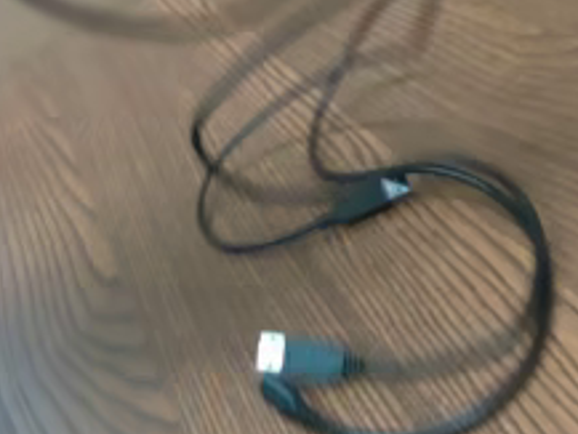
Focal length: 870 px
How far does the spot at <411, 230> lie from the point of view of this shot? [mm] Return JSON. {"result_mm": 410}
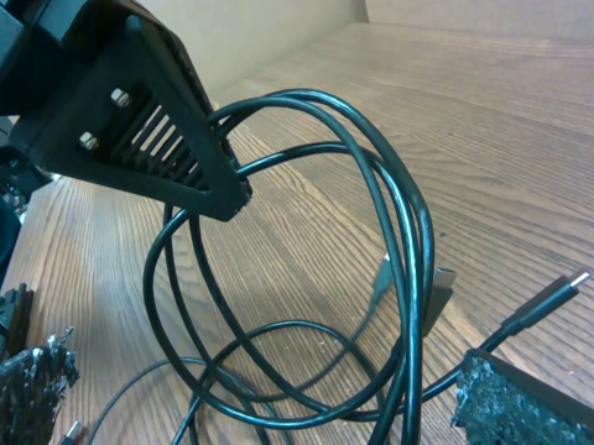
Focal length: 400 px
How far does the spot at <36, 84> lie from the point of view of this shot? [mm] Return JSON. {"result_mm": 126}
